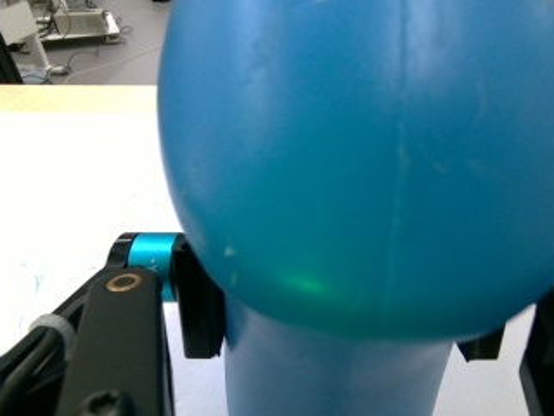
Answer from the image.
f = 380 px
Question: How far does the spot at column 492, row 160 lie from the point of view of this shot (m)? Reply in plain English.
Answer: The spot at column 492, row 160 lies at roughly 0.051 m from the camera.

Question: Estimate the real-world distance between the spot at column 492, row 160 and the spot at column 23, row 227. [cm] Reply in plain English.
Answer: distance from the spot at column 492, row 160 to the spot at column 23, row 227 is roughly 27.6 cm

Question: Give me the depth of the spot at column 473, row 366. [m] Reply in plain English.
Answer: Measured from the camera, the spot at column 473, row 366 is 0.170 m away.

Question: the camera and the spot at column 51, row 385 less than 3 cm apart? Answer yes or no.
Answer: No.

